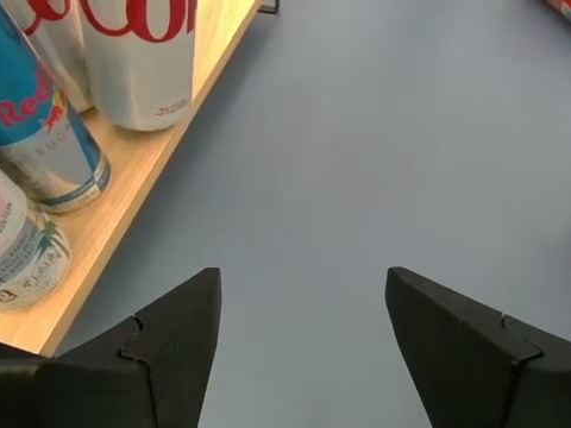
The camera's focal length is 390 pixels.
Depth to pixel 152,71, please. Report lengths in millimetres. 217 millimetres
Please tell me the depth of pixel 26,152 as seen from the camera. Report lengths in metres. 0.183 metres
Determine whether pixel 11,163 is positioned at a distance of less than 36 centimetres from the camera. yes
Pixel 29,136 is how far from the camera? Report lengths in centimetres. 17.8 centimetres
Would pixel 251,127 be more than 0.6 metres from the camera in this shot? no
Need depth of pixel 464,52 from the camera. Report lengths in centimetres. 37.1 centimetres
